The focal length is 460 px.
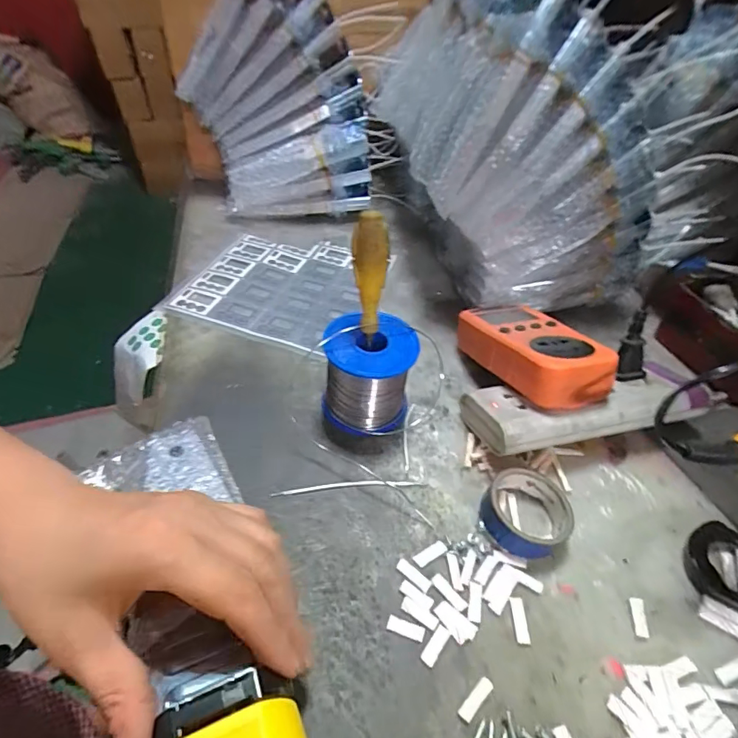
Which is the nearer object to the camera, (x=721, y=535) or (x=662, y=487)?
(x=721, y=535)

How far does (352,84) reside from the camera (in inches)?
20.85

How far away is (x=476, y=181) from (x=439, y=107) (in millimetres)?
77

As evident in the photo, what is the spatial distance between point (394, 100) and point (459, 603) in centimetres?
52.5

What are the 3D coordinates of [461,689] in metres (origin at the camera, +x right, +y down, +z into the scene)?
(0.045, 0.158, 0.229)

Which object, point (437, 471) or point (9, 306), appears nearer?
point (437, 471)

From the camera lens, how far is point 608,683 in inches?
9.31

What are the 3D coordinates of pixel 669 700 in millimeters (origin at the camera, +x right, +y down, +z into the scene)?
(150, 165, 231)

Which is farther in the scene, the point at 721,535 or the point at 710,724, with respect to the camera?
the point at 721,535

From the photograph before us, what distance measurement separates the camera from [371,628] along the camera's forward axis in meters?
0.25

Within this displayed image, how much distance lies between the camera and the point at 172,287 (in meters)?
0.43

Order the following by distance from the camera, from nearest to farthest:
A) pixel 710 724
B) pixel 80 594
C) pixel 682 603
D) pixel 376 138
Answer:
pixel 80 594 < pixel 710 724 < pixel 682 603 < pixel 376 138

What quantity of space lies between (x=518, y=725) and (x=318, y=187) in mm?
502

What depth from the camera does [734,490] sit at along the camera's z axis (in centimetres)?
33.0

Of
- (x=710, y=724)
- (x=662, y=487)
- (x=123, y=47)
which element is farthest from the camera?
(x=123, y=47)

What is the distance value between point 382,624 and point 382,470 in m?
0.10

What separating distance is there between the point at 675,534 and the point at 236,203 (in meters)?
0.51

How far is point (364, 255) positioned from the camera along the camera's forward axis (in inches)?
11.29

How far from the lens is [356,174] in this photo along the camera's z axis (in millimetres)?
520

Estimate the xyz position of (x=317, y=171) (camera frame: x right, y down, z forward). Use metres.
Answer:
(-0.058, -0.219, 0.514)

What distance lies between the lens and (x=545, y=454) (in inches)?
13.04

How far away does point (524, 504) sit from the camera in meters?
0.31

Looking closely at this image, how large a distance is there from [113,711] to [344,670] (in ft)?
0.34
